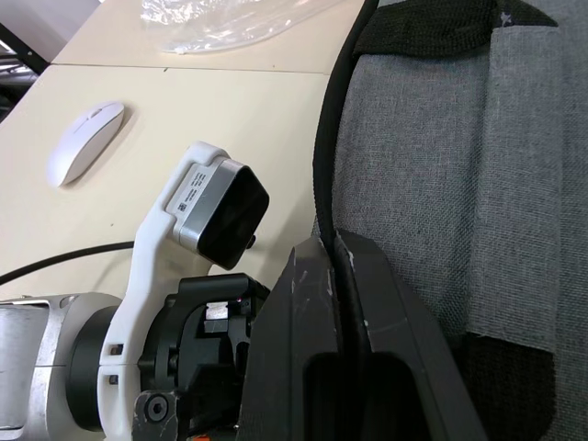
The physical length of the mouse comes to roughly 11.3 centimeters.
